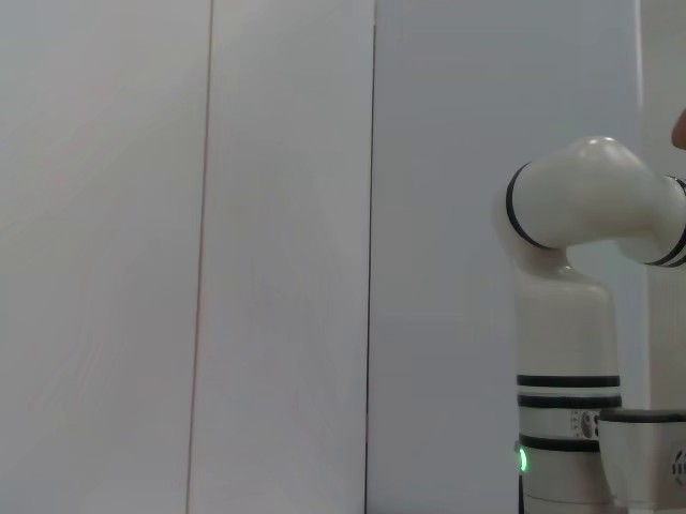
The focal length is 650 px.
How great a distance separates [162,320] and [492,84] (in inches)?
23.62

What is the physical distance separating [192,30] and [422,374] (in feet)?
1.79

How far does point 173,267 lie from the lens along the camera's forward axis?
63.0 centimetres

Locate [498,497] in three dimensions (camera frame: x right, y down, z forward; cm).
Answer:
(21.8, 31.8, 88.0)

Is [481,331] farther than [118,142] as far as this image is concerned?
Yes

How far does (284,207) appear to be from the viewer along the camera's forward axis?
2.608 ft

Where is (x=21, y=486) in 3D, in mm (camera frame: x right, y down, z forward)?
(-232, 168, 487)

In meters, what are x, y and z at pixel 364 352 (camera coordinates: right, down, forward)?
(0.042, 0.135, 0.945)

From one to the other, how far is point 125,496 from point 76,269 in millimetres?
201

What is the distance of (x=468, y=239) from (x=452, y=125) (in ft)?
0.56

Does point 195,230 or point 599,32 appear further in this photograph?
point 599,32

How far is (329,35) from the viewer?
0.91 metres

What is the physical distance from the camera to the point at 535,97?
3.037 ft

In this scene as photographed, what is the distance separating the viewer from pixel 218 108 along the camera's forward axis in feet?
2.30

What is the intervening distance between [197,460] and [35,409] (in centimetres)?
19.2

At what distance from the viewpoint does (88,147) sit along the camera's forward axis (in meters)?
0.56

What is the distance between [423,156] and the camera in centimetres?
97.0

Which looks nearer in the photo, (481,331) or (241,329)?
(241,329)

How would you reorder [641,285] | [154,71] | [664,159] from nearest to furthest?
[154,71] → [641,285] → [664,159]

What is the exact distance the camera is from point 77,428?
531 mm

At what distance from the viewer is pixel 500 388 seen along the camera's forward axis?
0.90 metres

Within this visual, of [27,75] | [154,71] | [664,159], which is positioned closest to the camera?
[27,75]

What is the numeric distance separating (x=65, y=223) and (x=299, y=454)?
0.41 meters
